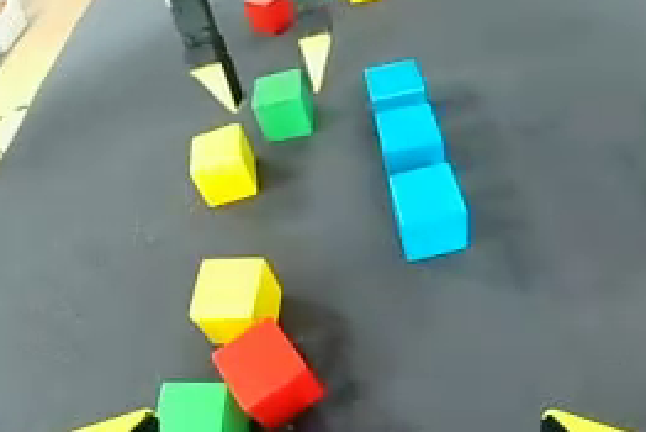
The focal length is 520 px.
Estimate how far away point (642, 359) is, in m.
0.20
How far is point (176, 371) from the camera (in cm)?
23.2
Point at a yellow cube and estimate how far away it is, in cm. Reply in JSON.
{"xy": [223, 169], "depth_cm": 27.2}
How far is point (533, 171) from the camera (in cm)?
26.8
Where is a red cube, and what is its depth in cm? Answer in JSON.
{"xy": [272, 383], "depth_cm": 19.0}
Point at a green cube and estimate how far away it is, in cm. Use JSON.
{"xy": [200, 420], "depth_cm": 18.4}
